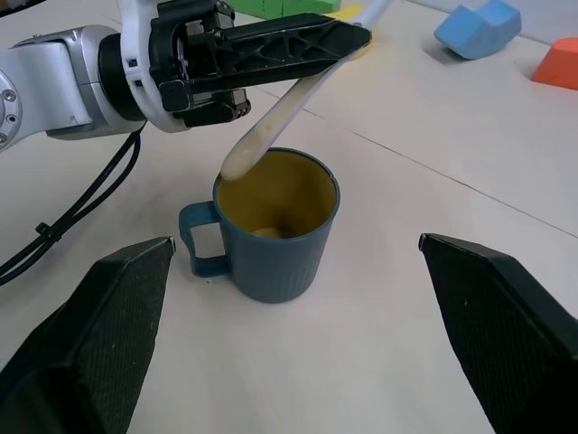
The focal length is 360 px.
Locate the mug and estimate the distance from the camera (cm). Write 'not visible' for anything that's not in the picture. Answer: <275, 225>, 28.8 cm
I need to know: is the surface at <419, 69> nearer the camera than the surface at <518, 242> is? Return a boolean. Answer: False
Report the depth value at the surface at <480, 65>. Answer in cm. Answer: 51.8 cm
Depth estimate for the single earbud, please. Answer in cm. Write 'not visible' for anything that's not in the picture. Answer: not visible
